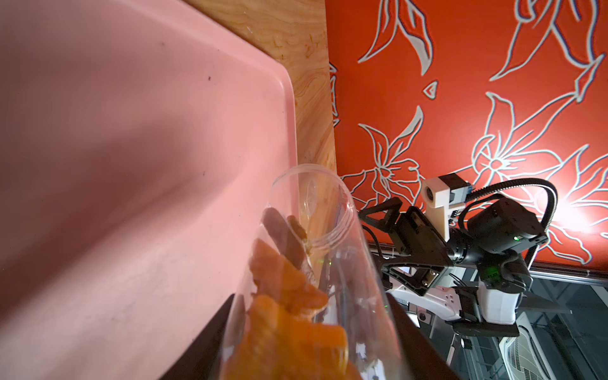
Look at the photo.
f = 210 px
the pink tray @ (131,165) depth estimate (centimetres): 10.3
